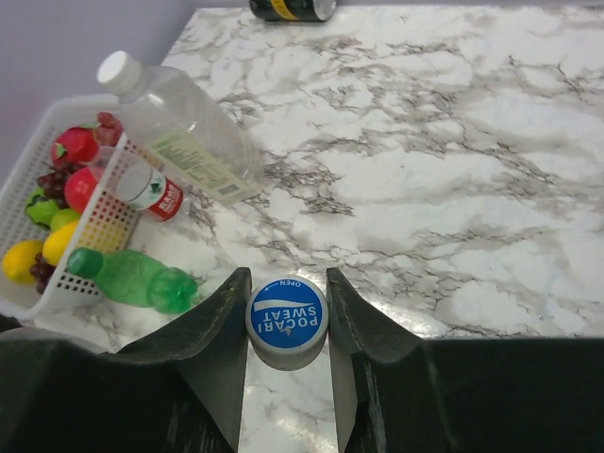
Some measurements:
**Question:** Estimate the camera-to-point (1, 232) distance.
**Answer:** 24.1 in

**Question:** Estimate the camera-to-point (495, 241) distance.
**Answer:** 14.3 in

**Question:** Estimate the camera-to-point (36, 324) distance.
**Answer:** 24.2 in

